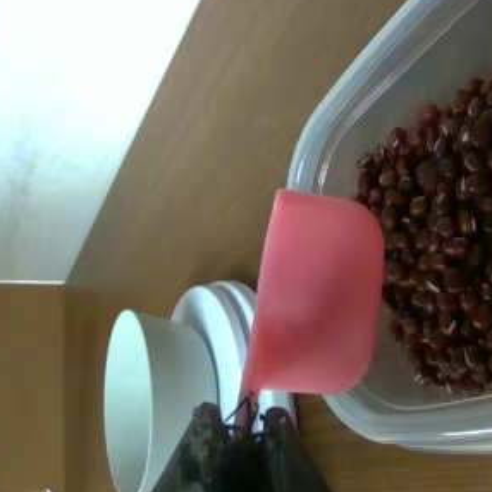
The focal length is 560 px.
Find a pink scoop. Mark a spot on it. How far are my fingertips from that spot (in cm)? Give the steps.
Where the fingertips would meet: pixel (252, 434), depth ≈ 9.5 cm
Pink scoop: pixel (317, 310), depth ≈ 10.8 cm
Ahead = object depth − fingertip depth = 10.8 − 9.5 = 1.3 cm
Right of the fingertips ≈ 1.3 cm
Down from the fingertips ≈ -1.9 cm
Straight-line distance = √(ahead² + right² + down²) = √(1.3² + 1.3² + (-1.9)²) = 2.6 cm
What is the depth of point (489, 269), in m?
0.158
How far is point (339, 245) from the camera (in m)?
0.113
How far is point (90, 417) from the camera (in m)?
0.868
